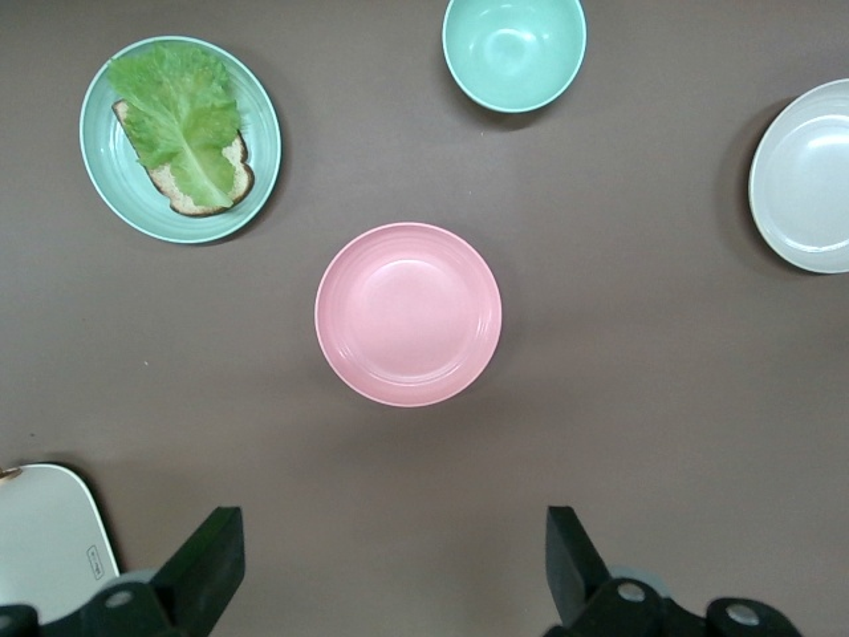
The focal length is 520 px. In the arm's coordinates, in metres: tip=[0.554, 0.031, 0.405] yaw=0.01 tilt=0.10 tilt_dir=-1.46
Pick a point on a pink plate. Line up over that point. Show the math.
Pink plate: at (409, 312)
Where the gripper would land: (415, 310)
Offset right in the image ≈ -0.007 m
Offset up in the image ≈ -0.003 m
Image right, in the arm's axes = (cos(yaw), sin(yaw)) = (cos(0.01), sin(0.01)) = (1.000, 0.010)
Image up, in the arm's axes = (-sin(yaw), cos(yaw)) = (-0.010, 1.000)
Move = offset right × image right + offset up × image up = -0.007 × (1.000, 0.010) + (-0.003) × (-0.010, 1.000) = (-0.007, -0.003) m
Target = tip + move = (0.554, 0.031) + (-0.007, -0.003) = (0.547, 0.028) m
Distance to move = √((-0.007)² + (-0.003)²) = 0.008 m
Lined up before the move (within 0.02 m)? 0.008 < 0.02, so yes
